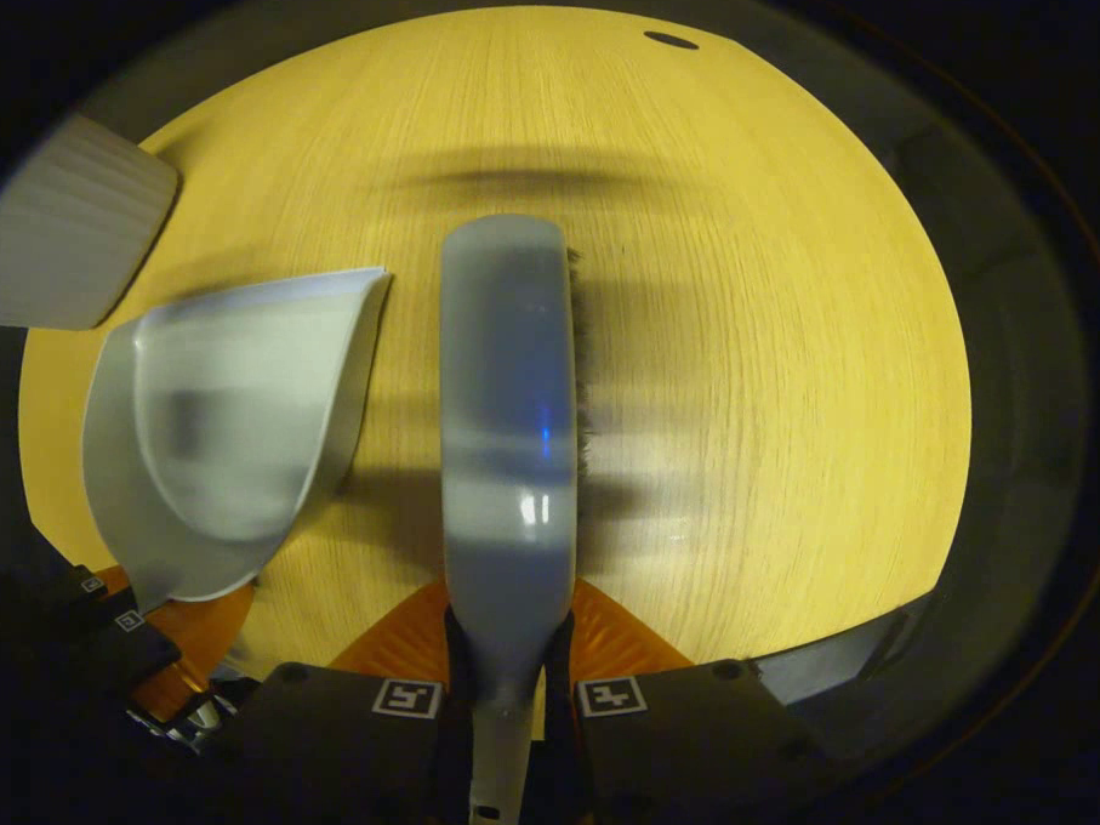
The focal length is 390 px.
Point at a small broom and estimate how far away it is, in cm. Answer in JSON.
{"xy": [505, 407], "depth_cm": 9.3}
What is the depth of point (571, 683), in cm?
6.8
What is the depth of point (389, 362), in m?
0.14
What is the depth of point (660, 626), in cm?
13.8
